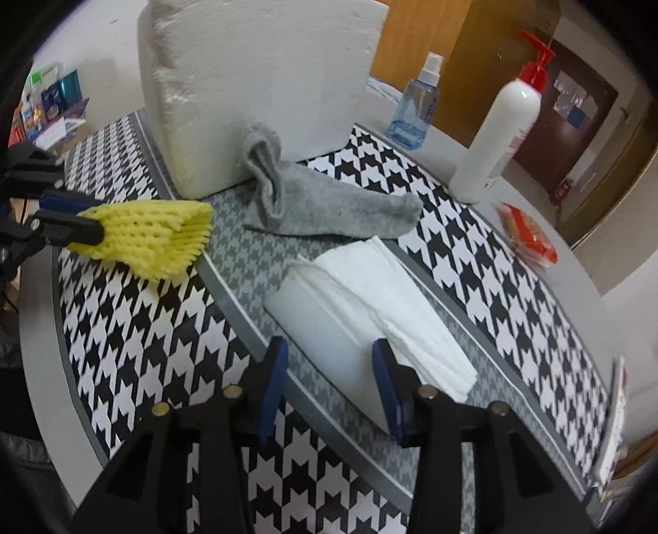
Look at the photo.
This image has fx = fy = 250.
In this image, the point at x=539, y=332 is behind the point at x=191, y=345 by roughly four centimetres.
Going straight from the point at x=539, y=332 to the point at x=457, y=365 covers twelve centimetres.
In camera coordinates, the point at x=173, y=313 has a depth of twelve centimetres.
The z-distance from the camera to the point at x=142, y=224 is ten centimetres.
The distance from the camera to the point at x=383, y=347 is eleven centimetres.
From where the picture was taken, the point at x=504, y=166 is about eighteen centimetres away.
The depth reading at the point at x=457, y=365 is thirteen centimetres.
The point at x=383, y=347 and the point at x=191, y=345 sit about ten centimetres from each other.
